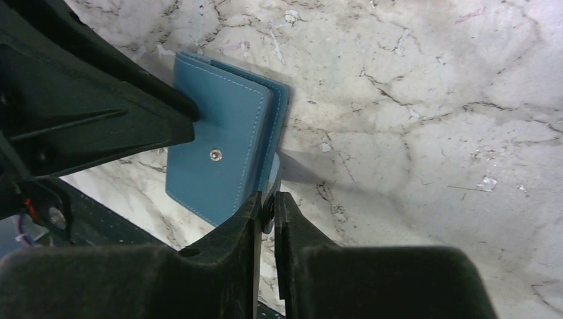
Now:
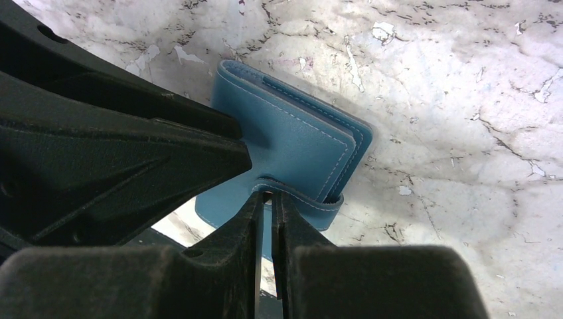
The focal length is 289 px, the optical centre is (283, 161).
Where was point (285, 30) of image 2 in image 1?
[230, 23]
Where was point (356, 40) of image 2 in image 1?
[276, 24]
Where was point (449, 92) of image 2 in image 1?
[341, 56]
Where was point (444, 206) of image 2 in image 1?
[357, 158]
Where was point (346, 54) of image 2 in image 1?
[270, 36]
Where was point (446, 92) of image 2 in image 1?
[339, 56]
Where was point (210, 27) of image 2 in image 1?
[181, 27]
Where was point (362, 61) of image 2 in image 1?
[281, 40]
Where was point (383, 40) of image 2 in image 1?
[292, 23]
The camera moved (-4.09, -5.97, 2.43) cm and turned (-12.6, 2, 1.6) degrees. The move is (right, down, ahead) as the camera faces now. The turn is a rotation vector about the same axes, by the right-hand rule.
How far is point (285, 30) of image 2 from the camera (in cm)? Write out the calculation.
In image 1: (230, 23)
Lens distortion: small
Corrected for the turn = (230, 23) rotated by (12.6, -2, -1.6) degrees = (205, -65)
Disparity in y = -65 - 30 = -95 px
Pixels from centre = -65 - 161 = -226 px
Depth = (focal length * move down - pixels from centre * move ahead) / disparity = (289 * (-5.97) - (-226) * 2.43) / (-95) = (-1725.33 - (-549.18)) / (-95) = -1176.15 / (-95) = 12.4 cm
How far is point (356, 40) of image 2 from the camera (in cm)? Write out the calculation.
In image 1: (276, 24)
Lens distortion: small
Corrected for the turn = (276, 24) rotated by (12.6, -2, -1.6) degrees = (259, -64)
Disparity in y = -64 - 40 = -104 px
Pixels from centre = -64 - 161 = -225 px
Depth = (focal length * move down - pixels from centre * move ahead) / disparity = (289 * (-5.97) - (-225) * 2.43) / (-104) = (-1725.33 - (-546.75)) / (-104) = -1178.58 / (-104) = 11.3 cm
